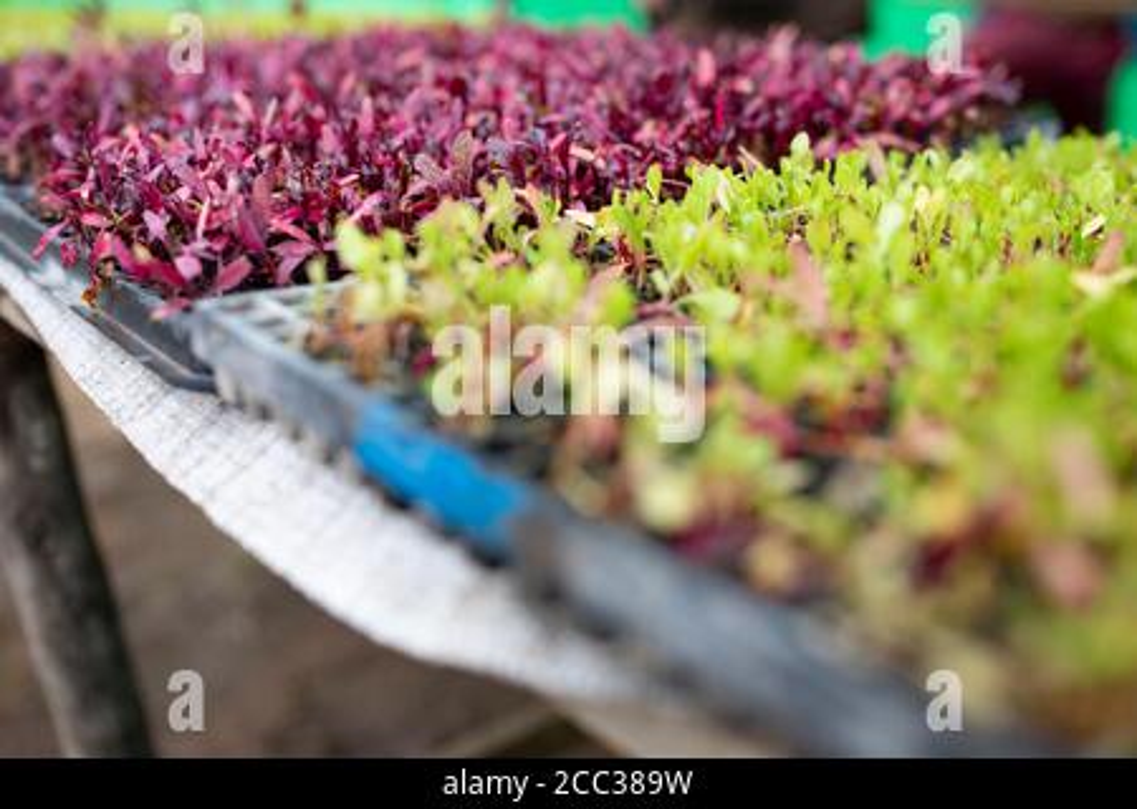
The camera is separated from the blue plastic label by 28 inches.
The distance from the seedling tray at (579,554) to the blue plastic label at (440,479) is 3 inches.
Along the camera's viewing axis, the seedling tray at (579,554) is 26 inches out.
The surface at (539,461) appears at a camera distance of 28 inches.
